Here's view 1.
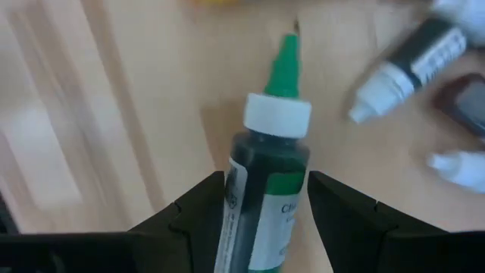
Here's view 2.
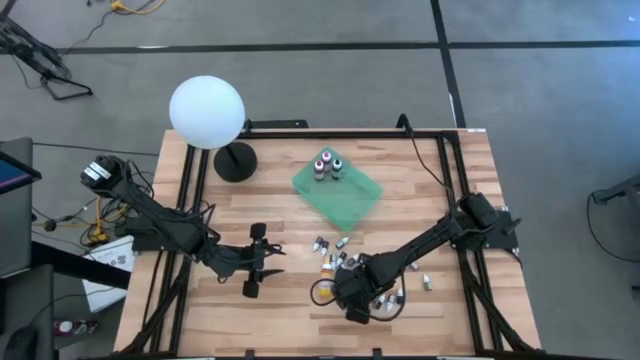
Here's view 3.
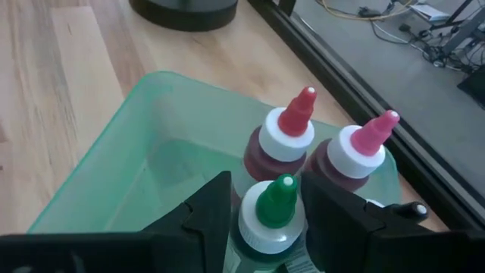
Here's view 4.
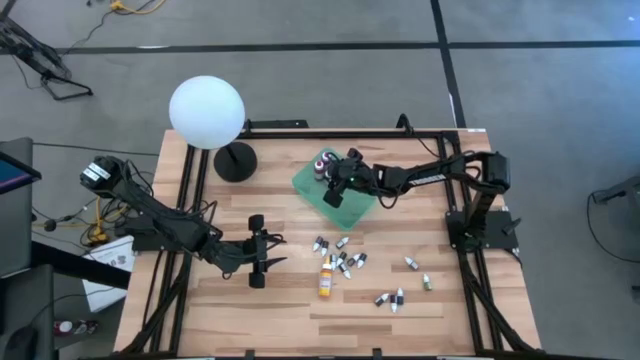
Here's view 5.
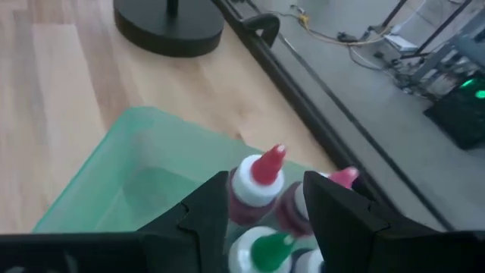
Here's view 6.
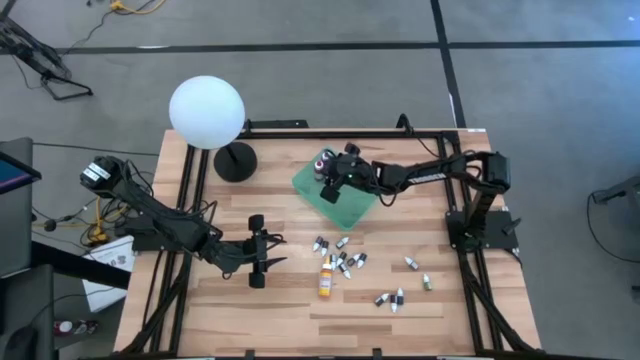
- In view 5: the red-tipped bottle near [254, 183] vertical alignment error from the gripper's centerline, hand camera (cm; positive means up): -1.5
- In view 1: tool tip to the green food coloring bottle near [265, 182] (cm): 1.3
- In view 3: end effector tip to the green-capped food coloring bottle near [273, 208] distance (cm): 1.8
